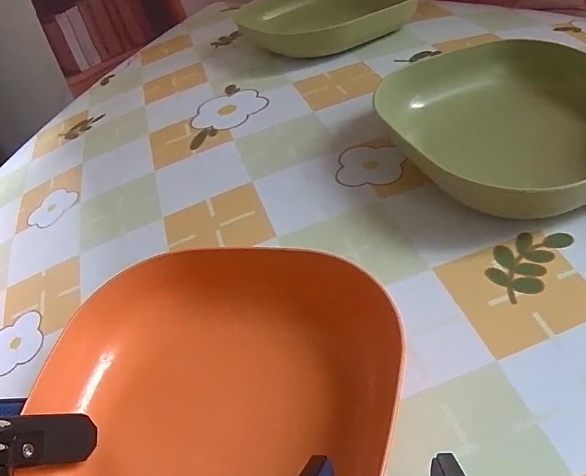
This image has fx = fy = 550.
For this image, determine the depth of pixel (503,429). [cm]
Close to 19.7 centimeters.
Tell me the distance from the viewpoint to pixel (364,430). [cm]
Its depth is about 19.4 centimeters.
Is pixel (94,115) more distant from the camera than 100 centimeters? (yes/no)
no
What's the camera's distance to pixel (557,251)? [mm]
Somewhere near 250 millimeters.
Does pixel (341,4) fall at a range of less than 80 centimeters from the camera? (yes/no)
yes
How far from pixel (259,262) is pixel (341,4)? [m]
About 0.381 meters, straight-line.
